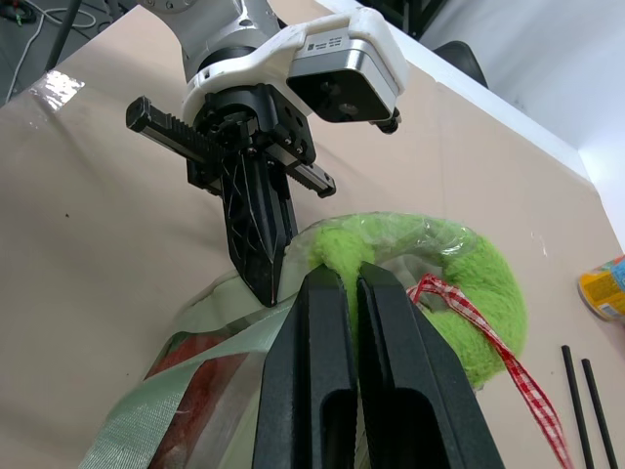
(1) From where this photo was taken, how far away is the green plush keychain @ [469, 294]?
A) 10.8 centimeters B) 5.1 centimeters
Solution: A
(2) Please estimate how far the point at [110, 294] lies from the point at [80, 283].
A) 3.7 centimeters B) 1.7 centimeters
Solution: B
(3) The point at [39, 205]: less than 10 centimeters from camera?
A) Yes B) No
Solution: B
